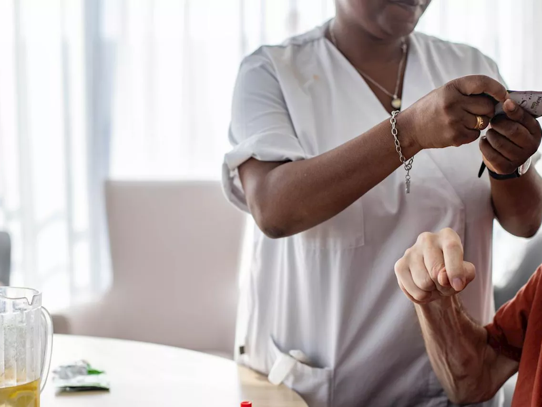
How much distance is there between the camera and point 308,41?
4.78 ft

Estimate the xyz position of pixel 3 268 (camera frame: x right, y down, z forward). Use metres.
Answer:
(-0.89, 0.22, 2.25)

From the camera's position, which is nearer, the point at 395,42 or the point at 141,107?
the point at 395,42

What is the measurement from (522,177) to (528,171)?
20 millimetres

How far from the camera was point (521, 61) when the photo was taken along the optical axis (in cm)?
287

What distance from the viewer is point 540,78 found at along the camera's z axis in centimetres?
286

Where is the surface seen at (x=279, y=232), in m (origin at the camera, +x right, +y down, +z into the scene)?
(0.02, 0.05, 1.20)

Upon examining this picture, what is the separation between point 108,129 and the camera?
2.67 m

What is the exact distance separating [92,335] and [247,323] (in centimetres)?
102

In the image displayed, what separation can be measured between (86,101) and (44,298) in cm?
81

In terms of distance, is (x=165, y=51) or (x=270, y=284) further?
(x=165, y=51)

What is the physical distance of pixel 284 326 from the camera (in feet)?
4.35

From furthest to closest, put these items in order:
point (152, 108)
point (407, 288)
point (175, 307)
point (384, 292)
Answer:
point (152, 108) > point (175, 307) > point (384, 292) > point (407, 288)

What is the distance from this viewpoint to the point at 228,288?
224 cm

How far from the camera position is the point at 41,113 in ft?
8.86

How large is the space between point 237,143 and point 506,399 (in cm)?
83

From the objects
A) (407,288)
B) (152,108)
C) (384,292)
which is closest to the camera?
(407,288)

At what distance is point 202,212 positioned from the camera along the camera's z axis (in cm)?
225

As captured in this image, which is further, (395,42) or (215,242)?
(215,242)

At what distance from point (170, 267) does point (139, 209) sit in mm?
219

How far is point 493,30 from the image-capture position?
283cm

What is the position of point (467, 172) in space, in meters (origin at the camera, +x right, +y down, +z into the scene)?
(0.39, -0.06, 1.32)

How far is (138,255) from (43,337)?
4.19 ft
